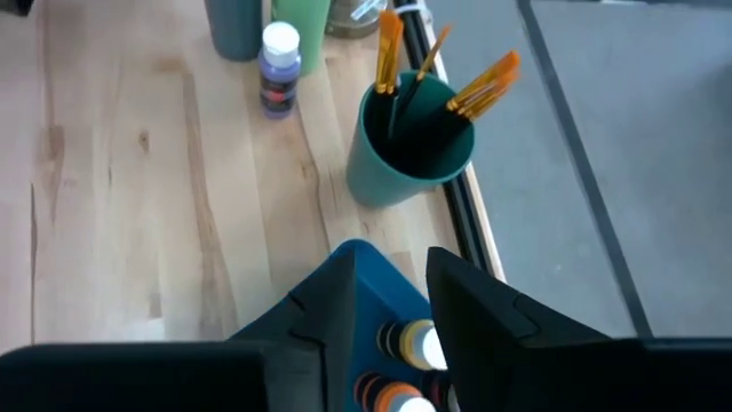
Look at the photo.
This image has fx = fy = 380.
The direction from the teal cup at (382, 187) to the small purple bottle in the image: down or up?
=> up
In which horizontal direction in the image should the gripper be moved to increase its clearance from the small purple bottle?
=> right
